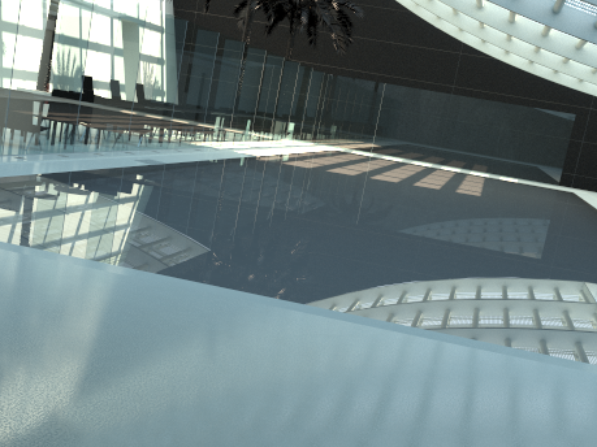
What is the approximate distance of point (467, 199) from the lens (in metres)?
26.0

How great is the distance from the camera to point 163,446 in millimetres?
4394

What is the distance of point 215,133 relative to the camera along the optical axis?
2836cm

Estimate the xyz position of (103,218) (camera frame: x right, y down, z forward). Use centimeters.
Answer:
(-197, -5, 1142)

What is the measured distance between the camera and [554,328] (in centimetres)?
960

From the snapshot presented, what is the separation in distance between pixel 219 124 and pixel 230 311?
21.4 m

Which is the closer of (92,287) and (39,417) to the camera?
(39,417)

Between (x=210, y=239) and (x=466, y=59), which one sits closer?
(x=210, y=239)

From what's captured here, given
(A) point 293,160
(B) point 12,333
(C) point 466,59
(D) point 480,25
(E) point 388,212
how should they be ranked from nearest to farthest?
(B) point 12,333
(E) point 388,212
(A) point 293,160
(D) point 480,25
(C) point 466,59

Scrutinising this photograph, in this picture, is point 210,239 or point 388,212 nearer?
point 210,239

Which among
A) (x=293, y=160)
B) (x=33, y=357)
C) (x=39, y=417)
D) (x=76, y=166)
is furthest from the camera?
(x=293, y=160)

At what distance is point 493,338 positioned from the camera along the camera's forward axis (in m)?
8.56

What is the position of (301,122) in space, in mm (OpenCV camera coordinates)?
(43, -3452, 40698)

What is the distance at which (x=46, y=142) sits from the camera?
17515 mm

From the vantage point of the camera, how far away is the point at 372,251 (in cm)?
1276

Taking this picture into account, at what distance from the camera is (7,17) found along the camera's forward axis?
1540cm

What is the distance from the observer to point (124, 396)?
4.99 meters

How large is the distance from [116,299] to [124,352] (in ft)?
4.61

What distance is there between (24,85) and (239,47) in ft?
43.8

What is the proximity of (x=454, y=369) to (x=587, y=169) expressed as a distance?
39.3m

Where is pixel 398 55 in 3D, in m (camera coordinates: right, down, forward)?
(3.78, -6.38, 45.68)

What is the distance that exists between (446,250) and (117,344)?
881 centimetres

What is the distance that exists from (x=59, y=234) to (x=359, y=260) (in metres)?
3.33
